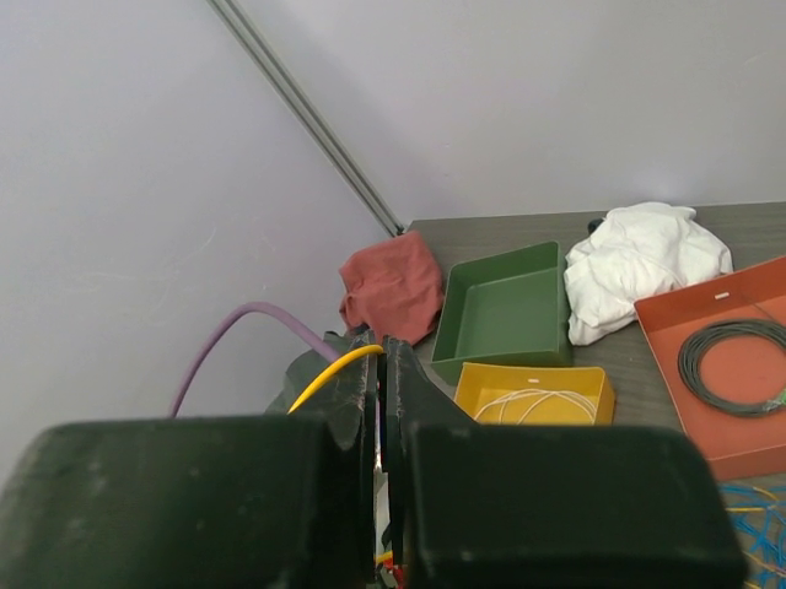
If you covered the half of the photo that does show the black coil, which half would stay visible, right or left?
Left
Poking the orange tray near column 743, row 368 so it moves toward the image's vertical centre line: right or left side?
Right
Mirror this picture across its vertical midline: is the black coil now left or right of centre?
Left
